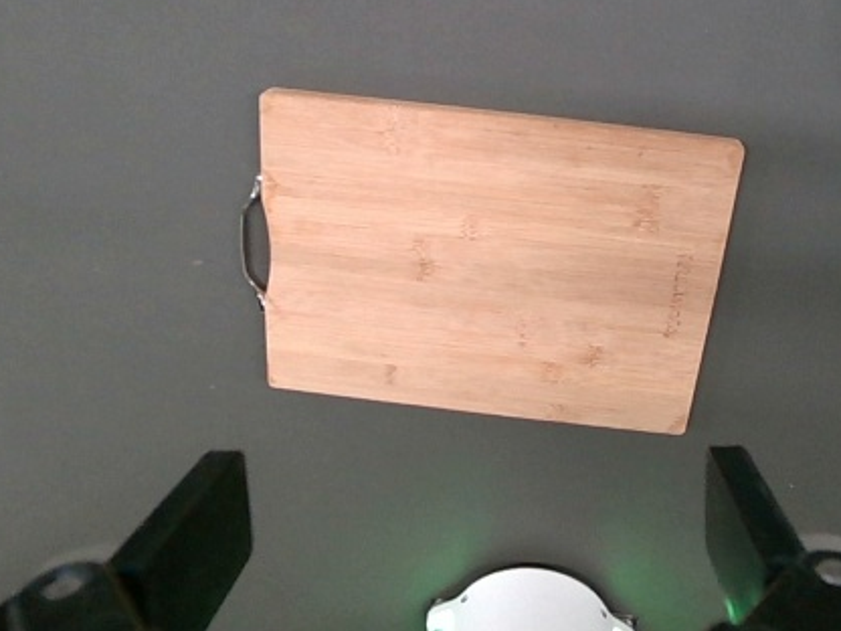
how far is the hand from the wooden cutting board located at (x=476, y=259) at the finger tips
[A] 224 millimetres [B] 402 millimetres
B
